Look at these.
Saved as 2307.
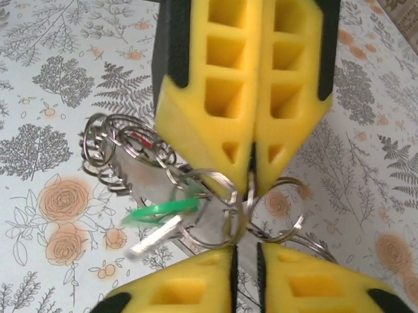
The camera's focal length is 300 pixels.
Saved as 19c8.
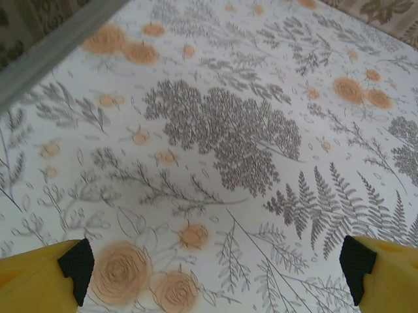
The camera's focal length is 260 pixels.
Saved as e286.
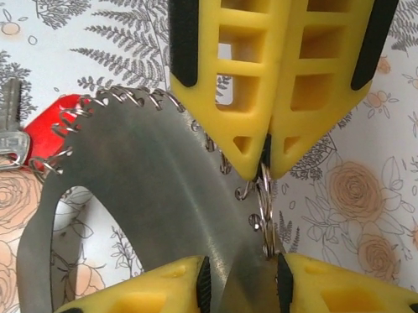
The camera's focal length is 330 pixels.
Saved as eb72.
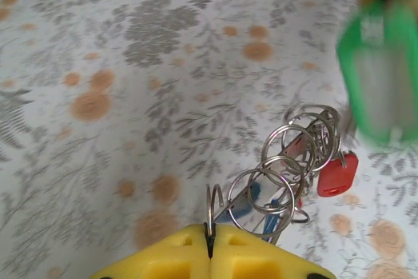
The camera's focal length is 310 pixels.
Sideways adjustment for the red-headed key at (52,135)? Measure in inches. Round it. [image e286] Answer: Left by 4 inches
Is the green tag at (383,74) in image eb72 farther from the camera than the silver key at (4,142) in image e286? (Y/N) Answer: N
